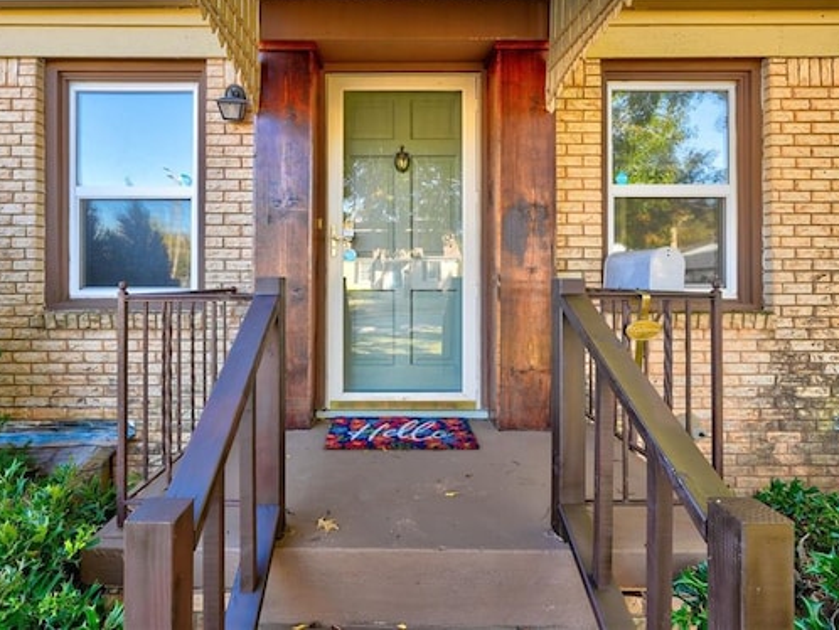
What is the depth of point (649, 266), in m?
2.86
